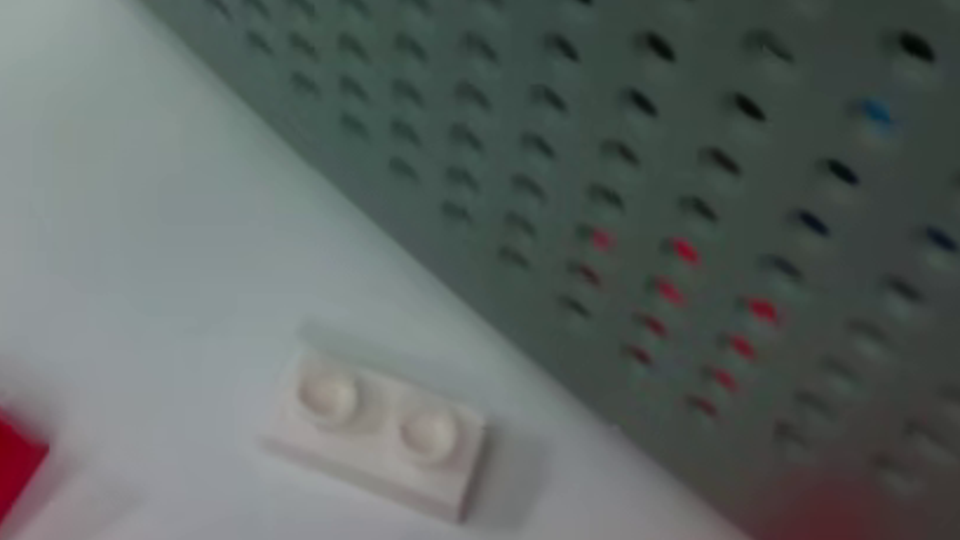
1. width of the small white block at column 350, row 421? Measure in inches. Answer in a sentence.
The real width of the small white block at column 350, row 421 is roughly 0.7 inches.
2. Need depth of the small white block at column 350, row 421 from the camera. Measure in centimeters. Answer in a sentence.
The estimated depth of the small white block at column 350, row 421 from the camera is 21.8 centimeters.
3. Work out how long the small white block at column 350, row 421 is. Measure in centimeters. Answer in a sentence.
The object referred to as the small white block at column 350, row 421 is roughly 3.2 centimeters long.
